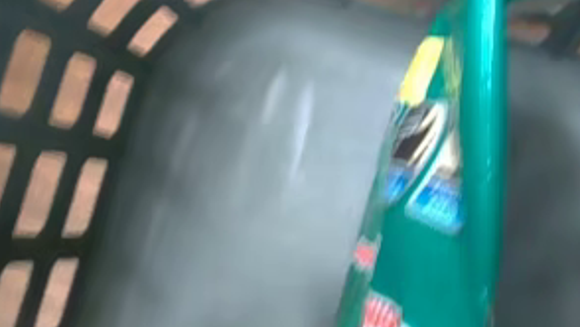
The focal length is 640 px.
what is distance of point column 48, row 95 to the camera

It's roughly 188 millimetres from the lens.

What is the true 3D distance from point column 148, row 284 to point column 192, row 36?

roughly 92 millimetres

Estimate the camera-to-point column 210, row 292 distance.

I'd say 231 millimetres.

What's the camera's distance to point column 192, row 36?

It's about 227 millimetres away.

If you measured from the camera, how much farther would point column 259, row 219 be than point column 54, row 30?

Around 48 millimetres deeper.

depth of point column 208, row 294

Maybe 231 millimetres.

